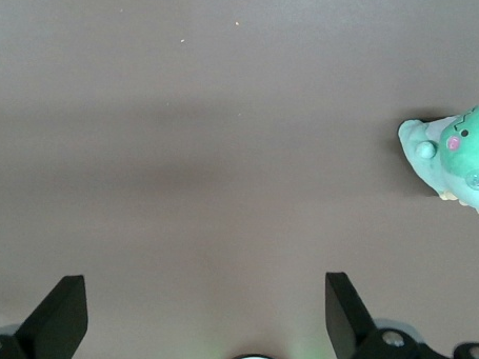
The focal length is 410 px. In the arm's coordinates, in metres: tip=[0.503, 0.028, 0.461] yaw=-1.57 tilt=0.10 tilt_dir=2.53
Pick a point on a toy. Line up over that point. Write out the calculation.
Toy: at (477, 157)
Going straight down, the gripper lands at: (241, 111)
Error right in the image: about 0.267 m
Error up in the image: about -0.028 m
Image right, in the arm's axes = (cos(yaw), sin(yaw)) = (cos(-1.57), sin(-1.57)) = (0.001, -1.000)
Image up, in the arm's axes = (-sin(yaw), cos(yaw)) = (1.000, 0.001)
Move = error right * image right + error up * image up = 0.267 * (0.001, -1.000) + (-0.028) * (1.000, 0.001) = (-0.028, -0.267) m
Target = tip + move = (0.503, 0.028) + (-0.028, -0.267) = (0.475, -0.239) m
Distance to move = sqrt((-0.028)^2 + (-0.267)^2) = 0.268 m
Lined up before the move (within 0.02 m)? 0.268 >= 0.02, so no
